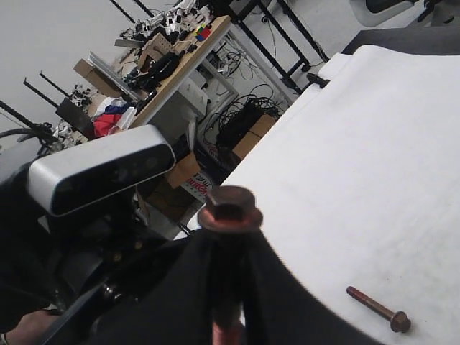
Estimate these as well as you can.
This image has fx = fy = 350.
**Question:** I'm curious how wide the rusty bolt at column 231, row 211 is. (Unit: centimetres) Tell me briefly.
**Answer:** Maybe 1.8 centimeters.

